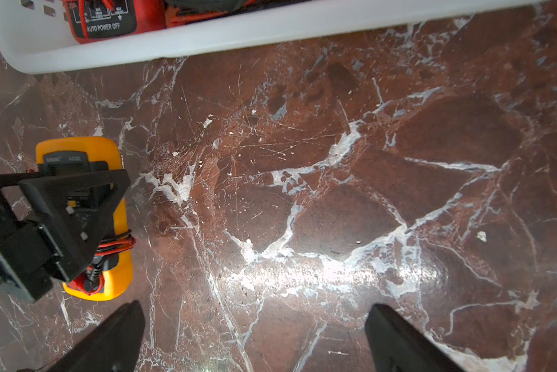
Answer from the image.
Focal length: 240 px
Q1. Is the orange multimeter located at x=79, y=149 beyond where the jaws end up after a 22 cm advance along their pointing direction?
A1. No.

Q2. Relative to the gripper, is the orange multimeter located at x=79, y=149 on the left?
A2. Yes.

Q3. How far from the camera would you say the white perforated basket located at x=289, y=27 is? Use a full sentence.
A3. Relative to the camera, the white perforated basket located at x=289, y=27 sits at a depth of 10.9 cm.

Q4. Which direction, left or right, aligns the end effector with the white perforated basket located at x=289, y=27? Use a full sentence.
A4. In the photo, the white perforated basket located at x=289, y=27 is found to the right of the gripper.

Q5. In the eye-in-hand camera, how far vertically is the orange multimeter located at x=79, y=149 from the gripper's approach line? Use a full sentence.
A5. In the eye-in-hand camera, the up/down gap between the gripper's aim and the orange multimeter located at x=79, y=149 is 1.3 cm up.

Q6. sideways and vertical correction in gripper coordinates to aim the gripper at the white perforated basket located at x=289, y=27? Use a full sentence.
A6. The alignment correction needed for the white perforated basket located at x=289, y=27 in the gripper's own frame is 1.5 cm right and 9.4 cm up.

